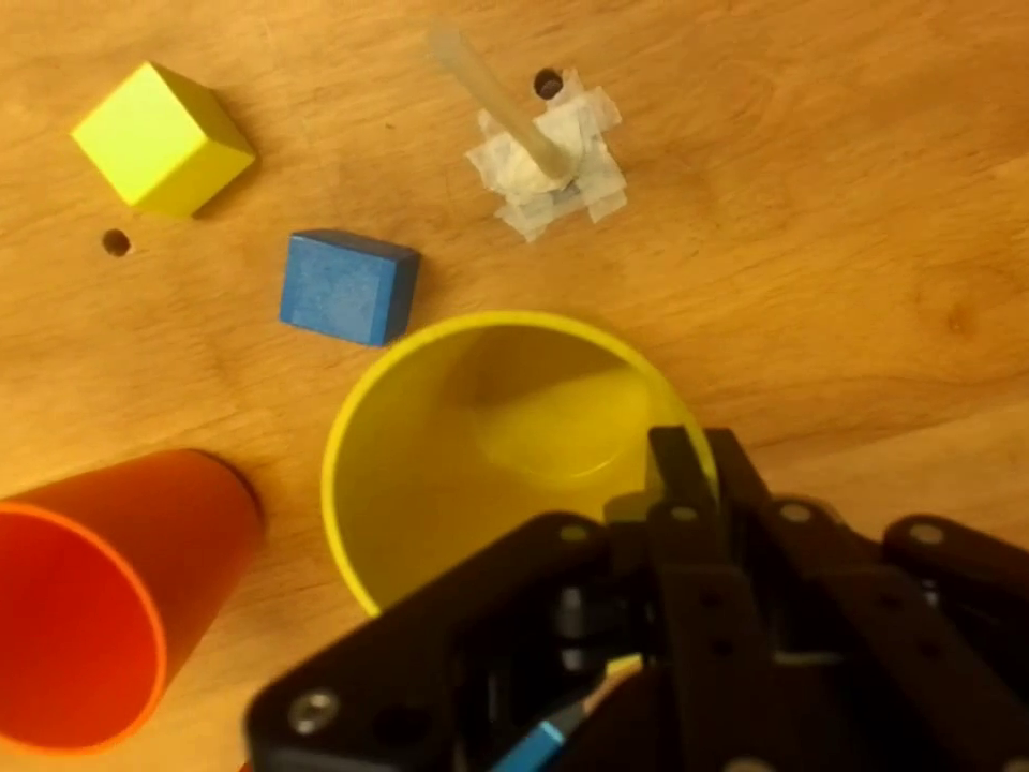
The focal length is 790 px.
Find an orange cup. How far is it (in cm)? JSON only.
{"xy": [75, 577], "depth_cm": 27.8}
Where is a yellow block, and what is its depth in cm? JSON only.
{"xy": [161, 140], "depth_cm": 23.6}
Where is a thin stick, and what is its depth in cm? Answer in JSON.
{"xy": [451, 49], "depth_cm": 16.0}
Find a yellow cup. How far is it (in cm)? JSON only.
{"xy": [498, 414], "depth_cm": 23.6}
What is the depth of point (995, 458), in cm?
26.3
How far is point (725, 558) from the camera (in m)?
0.114
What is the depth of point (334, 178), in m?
0.263
